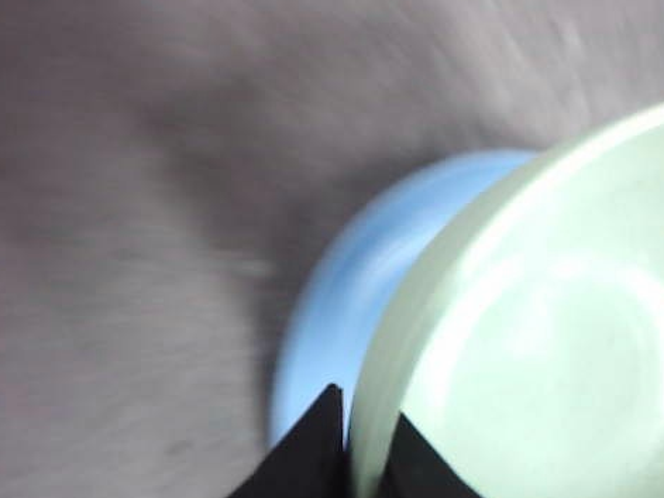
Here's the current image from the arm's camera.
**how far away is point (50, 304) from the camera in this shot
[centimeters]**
23 centimetres

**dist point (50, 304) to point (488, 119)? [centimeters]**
20 centimetres

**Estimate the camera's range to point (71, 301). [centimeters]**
23 centimetres

